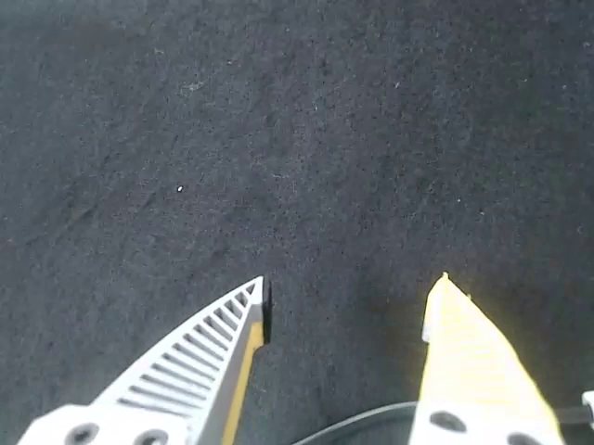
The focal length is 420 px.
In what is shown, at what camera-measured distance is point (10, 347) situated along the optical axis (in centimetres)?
15.3

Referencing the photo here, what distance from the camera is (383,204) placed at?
0.443 ft

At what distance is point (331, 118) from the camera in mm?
145

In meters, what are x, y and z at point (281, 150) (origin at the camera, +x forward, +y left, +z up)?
(0.147, 0.005, 0.025)

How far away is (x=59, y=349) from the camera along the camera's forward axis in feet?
0.489

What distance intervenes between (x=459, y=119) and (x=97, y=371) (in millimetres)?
147

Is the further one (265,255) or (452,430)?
(265,255)

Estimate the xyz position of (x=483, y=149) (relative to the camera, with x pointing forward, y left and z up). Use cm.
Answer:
(13.2, -5.8, 2.3)

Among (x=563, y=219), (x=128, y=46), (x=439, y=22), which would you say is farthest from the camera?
(x=128, y=46)

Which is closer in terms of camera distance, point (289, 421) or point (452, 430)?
point (452, 430)

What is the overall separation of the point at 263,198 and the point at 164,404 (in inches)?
3.13

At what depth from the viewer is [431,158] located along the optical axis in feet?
0.442

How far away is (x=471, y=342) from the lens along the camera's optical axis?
0.093 m

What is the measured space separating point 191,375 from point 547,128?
123 mm

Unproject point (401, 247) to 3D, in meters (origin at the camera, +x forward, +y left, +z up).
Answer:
(0.131, -0.033, -0.008)

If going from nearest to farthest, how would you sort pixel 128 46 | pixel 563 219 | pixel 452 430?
pixel 452 430 → pixel 563 219 → pixel 128 46

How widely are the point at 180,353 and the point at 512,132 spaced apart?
0.379ft

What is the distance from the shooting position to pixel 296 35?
155mm

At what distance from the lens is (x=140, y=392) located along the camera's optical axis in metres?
0.083

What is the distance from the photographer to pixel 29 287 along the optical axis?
0.517ft

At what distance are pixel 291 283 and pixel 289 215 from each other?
0.075ft

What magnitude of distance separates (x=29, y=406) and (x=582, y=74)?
214 mm

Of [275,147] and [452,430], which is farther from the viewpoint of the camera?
[275,147]
